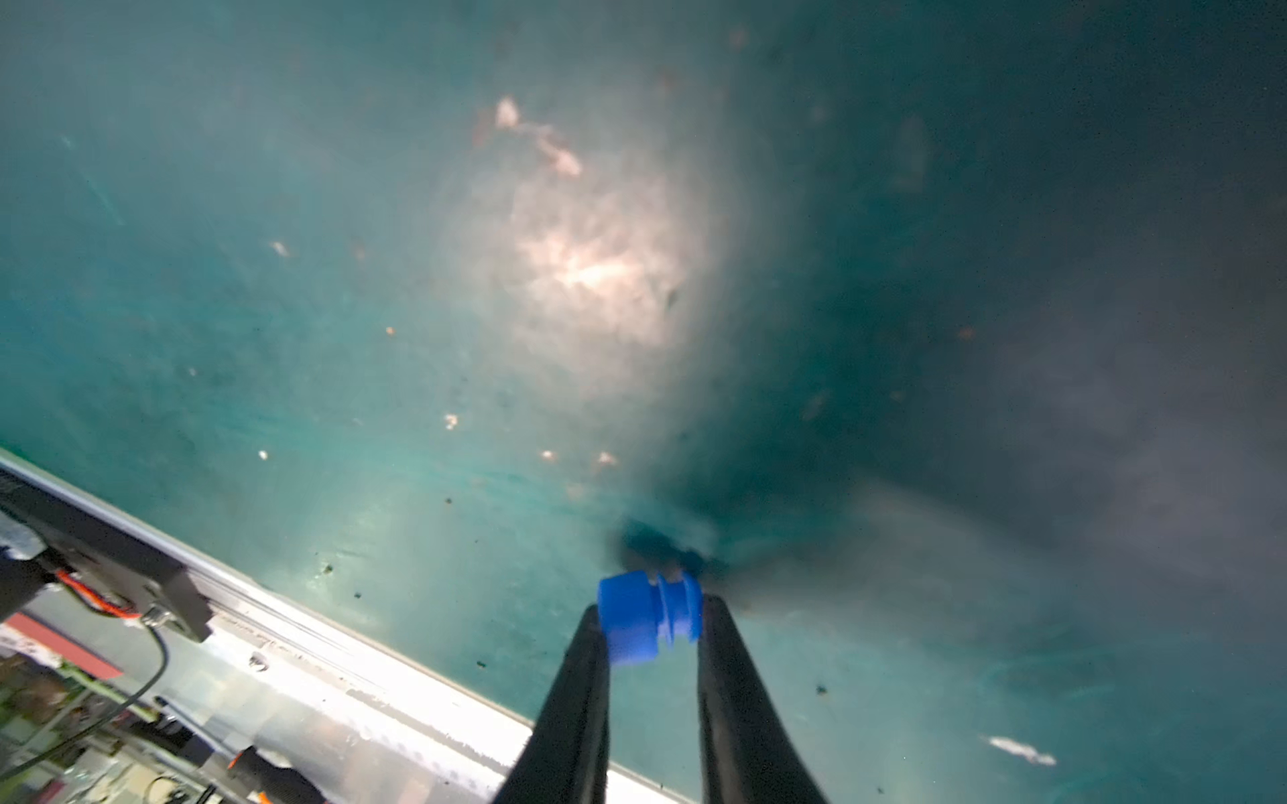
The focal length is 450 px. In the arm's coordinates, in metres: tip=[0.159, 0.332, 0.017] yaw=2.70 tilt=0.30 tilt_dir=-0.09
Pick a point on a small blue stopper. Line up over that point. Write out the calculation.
Small blue stopper: pixel (645, 620)
Going straight down, the gripper lands at: (646, 633)
Error right in the image: about 0.000 m
Error up in the image: about 0.013 m
Image right, in the arm's axes = (cos(yaw), sin(yaw)) = (cos(2.70), sin(2.70)) = (-0.904, 0.427)
Image up, in the arm's axes = (-sin(yaw), cos(yaw)) = (-0.427, -0.904)
Move = error right * image right + error up * image up = 0.000 * (-0.904, 0.427) + 0.013 * (-0.427, -0.904) = (-0.006, -0.012) m
Target = tip + move = (0.159, 0.332) + (-0.006, -0.012) = (0.153, 0.320) m
Length of the move = sqrt((-0.006)^2 + (-0.012)^2) = 0.013 m
Lined up already (within 0.02 m)? 0.013 < 0.02, so yes
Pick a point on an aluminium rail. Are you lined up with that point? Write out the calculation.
Aluminium rail: pixel (362, 669)
Going straight down, the gripper lands at: (646, 633)
Error right in the image: about -0.133 m
Error up in the image: about -0.115 m
Image right, in the arm's axes = (cos(yaw), sin(yaw)) = (cos(2.70), sin(2.70)) = (-0.904, 0.427)
Image up, in the arm's axes = (-sin(yaw), cos(yaw)) = (-0.427, -0.904)
Move = error right * image right + error up * image up = -0.133 * (-0.904, 0.427) + (-0.115) * (-0.427, -0.904) = (0.169, 0.047) m
Target = tip + move = (0.159, 0.332) + (0.169, 0.047) = (0.328, 0.379) m
Length of the move = sqrt(0.169^2 + 0.047^2) = 0.175 m
Lined up (within 0.02 m)? 0.175 >= 0.02, so no
